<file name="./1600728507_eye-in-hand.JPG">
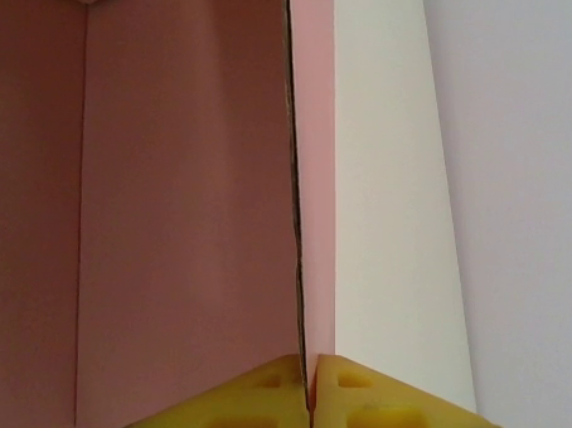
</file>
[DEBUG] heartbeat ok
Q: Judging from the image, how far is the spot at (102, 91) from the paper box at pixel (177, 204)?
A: 5.1 cm
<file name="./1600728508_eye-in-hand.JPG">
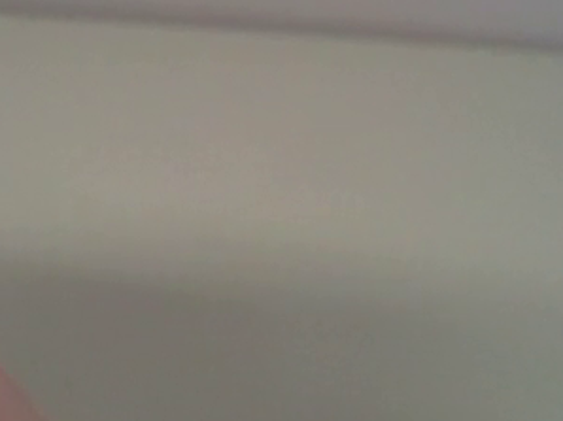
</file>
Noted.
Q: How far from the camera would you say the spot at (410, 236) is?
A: 45.5 cm
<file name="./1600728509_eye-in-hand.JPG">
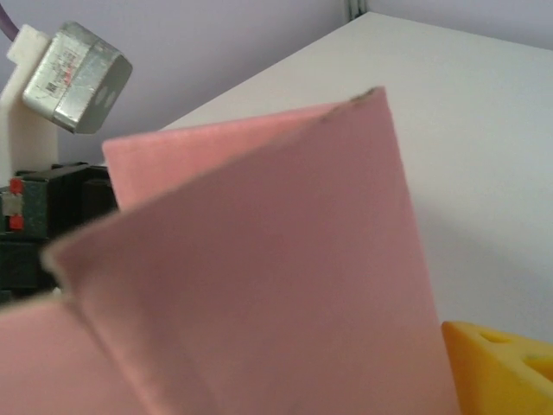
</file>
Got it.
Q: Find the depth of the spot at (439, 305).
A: 27.4 cm
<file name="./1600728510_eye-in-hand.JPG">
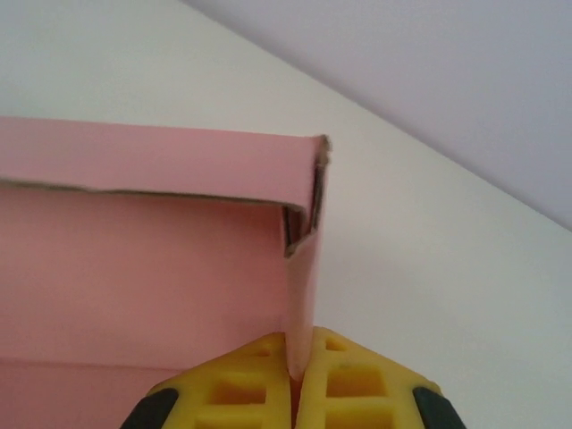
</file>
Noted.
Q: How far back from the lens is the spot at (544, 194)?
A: 48.4 cm
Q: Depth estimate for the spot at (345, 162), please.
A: 41.1 cm
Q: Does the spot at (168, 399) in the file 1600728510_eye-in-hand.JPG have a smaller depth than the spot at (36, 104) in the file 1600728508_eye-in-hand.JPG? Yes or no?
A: yes
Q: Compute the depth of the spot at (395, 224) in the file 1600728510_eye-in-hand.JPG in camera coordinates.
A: 38.1 cm
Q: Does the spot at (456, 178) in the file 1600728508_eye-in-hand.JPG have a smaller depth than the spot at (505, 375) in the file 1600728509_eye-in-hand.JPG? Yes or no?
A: no
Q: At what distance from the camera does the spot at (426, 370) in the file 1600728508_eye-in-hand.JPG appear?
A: 39.0 cm
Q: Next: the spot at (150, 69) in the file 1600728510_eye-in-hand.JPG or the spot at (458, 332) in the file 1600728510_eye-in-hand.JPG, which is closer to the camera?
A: the spot at (458, 332) in the file 1600728510_eye-in-hand.JPG
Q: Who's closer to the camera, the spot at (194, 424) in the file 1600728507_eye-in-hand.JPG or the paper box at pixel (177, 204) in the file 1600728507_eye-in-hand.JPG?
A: the spot at (194, 424) in the file 1600728507_eye-in-hand.JPG
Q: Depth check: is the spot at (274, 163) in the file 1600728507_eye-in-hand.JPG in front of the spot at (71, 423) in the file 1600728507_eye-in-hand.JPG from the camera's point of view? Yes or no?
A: yes
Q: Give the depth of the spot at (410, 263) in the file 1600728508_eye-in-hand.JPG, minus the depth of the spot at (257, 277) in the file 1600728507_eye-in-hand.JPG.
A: 29.9 cm
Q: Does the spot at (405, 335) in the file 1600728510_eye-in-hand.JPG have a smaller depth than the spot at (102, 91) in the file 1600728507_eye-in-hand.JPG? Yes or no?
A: no
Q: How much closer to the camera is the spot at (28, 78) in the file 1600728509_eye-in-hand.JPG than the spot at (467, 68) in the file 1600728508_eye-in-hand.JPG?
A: 42.7 cm
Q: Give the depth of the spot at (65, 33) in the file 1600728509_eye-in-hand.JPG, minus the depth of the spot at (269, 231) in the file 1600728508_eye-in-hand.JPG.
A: -32.2 cm
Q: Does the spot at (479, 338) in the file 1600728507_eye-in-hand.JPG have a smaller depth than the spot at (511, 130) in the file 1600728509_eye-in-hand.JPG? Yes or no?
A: no
